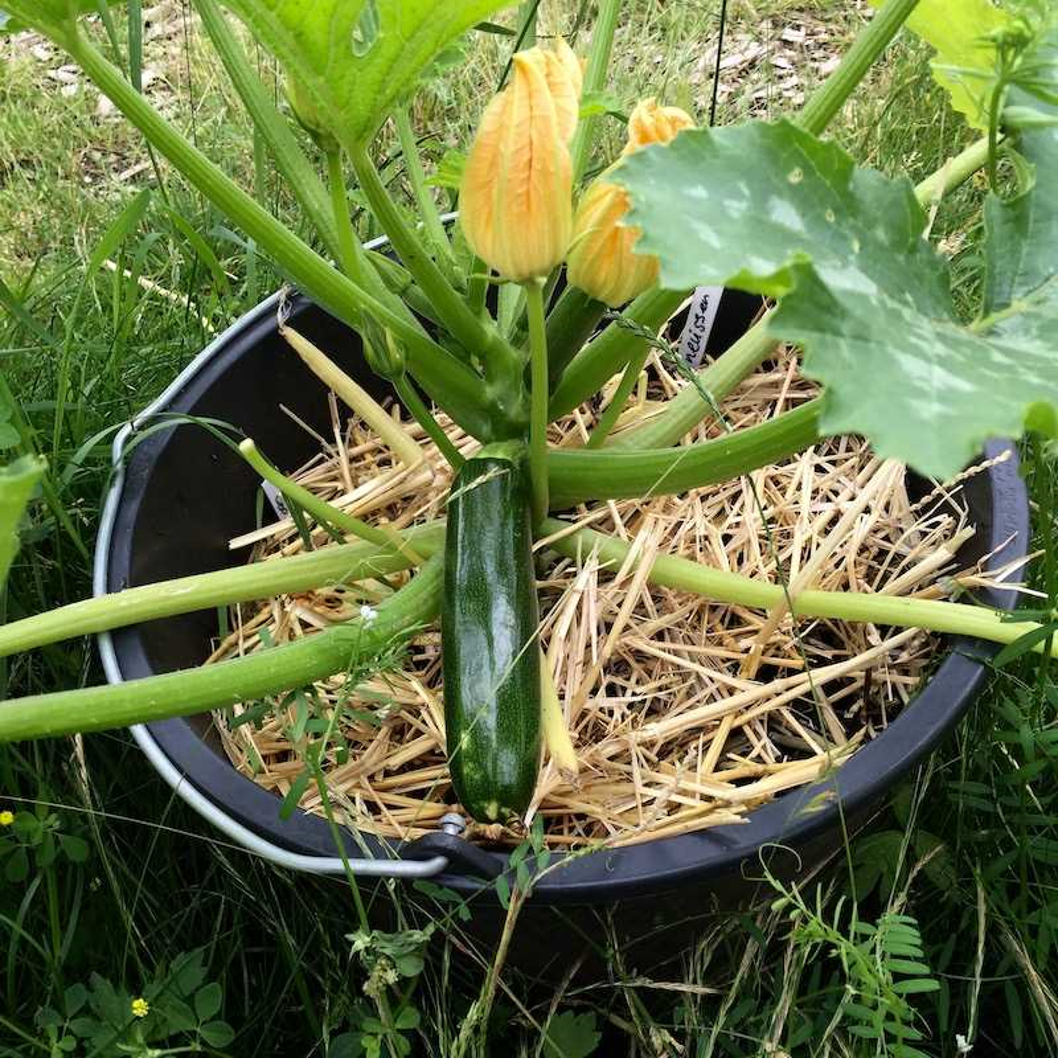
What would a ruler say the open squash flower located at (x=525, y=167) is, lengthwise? I'd say 9.6 cm.
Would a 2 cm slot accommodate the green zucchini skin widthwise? no
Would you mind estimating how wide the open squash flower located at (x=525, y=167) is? Around 4.1 cm, I'd say.
